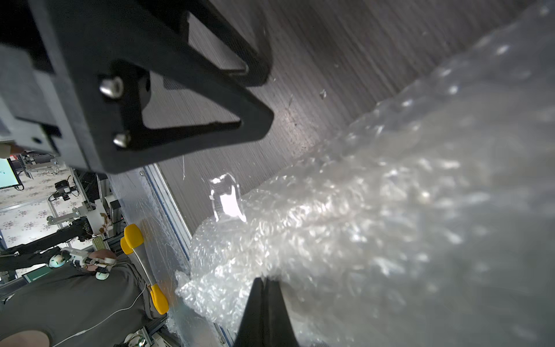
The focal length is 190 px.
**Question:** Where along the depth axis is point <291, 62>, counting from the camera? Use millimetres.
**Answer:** Maybe 128 mm.

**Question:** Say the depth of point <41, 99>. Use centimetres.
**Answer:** It's about 6.1 cm away.

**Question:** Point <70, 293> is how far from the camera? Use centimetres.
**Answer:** Close to 76.5 cm.

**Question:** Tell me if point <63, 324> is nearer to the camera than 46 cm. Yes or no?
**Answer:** no

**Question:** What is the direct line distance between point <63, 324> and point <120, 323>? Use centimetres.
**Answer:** Roughly 18.3 cm in a straight line.

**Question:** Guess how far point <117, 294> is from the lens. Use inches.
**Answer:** Its depth is about 32.8 in.

